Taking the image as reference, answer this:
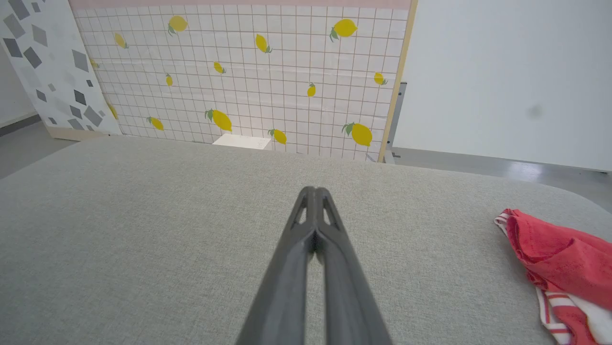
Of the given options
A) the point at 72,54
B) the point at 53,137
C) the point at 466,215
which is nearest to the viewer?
the point at 466,215

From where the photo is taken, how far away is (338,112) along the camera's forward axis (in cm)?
89.5

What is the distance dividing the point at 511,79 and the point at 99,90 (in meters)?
1.72

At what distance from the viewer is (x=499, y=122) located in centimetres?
93.3

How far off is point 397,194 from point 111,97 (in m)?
1.32

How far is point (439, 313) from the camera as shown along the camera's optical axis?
0.21 m

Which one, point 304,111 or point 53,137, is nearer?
point 304,111

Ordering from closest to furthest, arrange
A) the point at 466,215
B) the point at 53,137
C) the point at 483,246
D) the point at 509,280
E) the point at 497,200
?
the point at 509,280
the point at 483,246
the point at 466,215
the point at 497,200
the point at 53,137

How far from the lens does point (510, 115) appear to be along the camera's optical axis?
911mm

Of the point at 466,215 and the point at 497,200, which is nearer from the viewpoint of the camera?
the point at 466,215

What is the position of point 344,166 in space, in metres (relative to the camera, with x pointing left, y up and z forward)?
(-0.069, 0.009, 0.422)

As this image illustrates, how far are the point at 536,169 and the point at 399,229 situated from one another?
3.752 ft

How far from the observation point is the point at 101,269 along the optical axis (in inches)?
9.34

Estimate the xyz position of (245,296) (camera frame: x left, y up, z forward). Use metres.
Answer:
(0.056, -0.115, 0.218)

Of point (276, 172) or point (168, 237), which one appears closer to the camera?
point (168, 237)

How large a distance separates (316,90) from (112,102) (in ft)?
3.21

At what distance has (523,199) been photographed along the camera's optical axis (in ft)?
1.17

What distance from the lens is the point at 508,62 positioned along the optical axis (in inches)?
32.28

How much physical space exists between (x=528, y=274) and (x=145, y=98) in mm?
1317

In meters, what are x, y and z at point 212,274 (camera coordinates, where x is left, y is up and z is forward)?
(0.093, -0.103, 0.235)

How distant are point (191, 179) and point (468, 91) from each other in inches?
39.89

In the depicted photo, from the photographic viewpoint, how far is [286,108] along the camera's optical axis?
92.8 cm

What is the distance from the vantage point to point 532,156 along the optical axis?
3.208 ft
